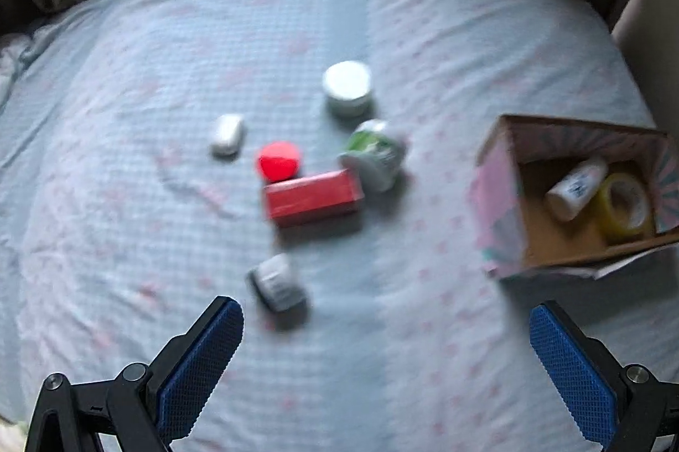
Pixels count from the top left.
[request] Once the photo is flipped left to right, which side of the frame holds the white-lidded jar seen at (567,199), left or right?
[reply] Left.
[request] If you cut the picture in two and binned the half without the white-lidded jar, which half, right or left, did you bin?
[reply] Left.
